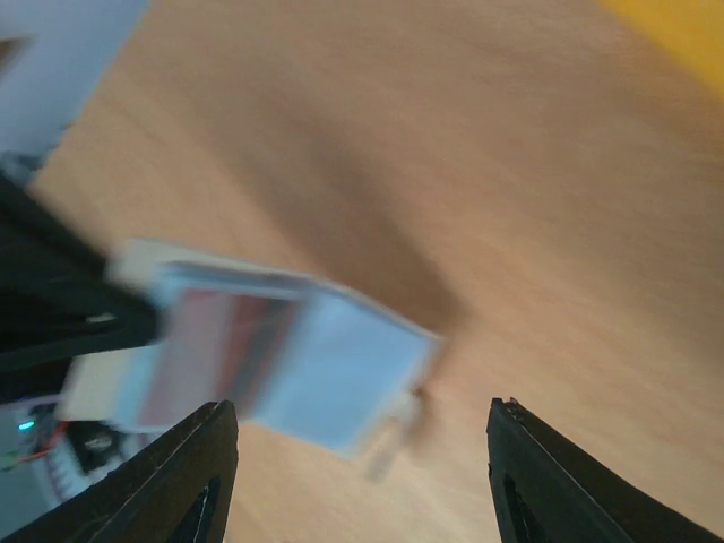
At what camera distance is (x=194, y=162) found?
0.38 m

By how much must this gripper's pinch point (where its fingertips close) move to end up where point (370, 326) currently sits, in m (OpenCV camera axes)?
(0.005, -0.006, 0.118)

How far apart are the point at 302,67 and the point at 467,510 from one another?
32.5 cm

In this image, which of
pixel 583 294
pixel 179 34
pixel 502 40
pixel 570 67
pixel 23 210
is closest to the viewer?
pixel 23 210

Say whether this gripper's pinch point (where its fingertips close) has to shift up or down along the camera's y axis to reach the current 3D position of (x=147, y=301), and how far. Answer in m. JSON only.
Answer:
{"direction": "up", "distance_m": 0.021}

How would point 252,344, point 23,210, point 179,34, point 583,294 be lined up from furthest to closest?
point 179,34
point 583,294
point 252,344
point 23,210

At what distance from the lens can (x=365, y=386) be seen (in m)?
0.22

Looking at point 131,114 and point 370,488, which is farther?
point 131,114

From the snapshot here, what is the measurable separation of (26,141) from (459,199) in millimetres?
567

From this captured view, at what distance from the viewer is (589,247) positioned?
0.23m

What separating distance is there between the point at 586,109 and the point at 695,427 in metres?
0.17

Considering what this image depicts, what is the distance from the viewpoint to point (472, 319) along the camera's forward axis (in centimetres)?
25.2

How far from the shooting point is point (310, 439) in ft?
0.75

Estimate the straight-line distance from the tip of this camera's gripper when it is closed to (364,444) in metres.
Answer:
0.18

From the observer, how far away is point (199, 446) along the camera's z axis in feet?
0.26

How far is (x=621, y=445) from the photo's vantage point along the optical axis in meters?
0.21

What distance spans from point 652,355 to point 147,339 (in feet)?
0.75

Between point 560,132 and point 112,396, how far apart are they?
266 mm

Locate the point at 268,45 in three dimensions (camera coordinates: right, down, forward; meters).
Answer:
(-0.075, -0.186, 0.370)

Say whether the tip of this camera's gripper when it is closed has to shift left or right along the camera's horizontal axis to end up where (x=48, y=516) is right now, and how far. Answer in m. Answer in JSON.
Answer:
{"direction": "left", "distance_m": 0.039}

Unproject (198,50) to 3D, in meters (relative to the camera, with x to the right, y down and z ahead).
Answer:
(-0.149, -0.203, 0.411)

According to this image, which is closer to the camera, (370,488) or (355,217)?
(370,488)

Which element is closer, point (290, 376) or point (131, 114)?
point (290, 376)

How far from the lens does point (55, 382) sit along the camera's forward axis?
359 mm

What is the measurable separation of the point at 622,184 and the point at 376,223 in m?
0.14

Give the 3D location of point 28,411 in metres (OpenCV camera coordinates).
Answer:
(-0.295, 0.128, 0.394)

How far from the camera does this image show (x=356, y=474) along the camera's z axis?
0.27 metres
